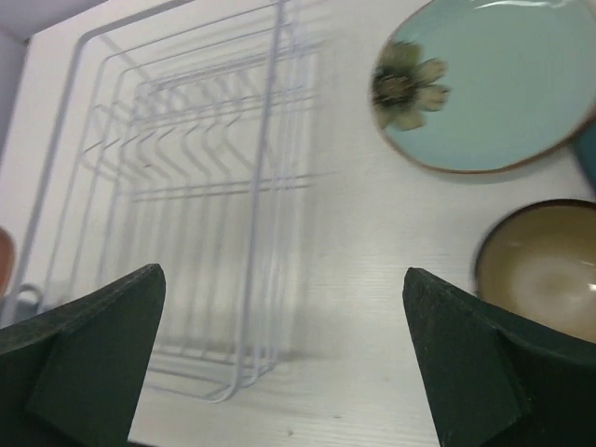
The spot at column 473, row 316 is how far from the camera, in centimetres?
The spot at column 473, row 316 sits about 9.5 centimeters away.
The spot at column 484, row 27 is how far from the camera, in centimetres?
The spot at column 484, row 27 sits about 38.5 centimeters away.
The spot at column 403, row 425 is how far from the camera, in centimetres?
The spot at column 403, row 425 sits about 33.9 centimeters away.
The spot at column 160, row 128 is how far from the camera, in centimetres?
The spot at column 160, row 128 sits about 56.6 centimeters away.
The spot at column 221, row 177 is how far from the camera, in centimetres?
The spot at column 221, row 177 sits about 49.5 centimeters away.
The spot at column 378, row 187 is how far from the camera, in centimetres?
The spot at column 378, row 187 sits about 40.2 centimeters away.
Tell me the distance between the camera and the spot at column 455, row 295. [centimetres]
Roughly 11.0 centimeters from the viewpoint.
